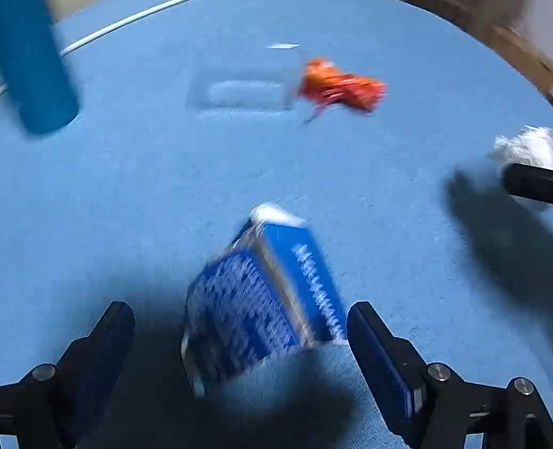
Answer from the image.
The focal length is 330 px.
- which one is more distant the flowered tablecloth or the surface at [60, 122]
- I can't find the flowered tablecloth in this picture.
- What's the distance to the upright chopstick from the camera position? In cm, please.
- I can't spot any upright chopstick.
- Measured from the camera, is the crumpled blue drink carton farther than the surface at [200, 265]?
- No.
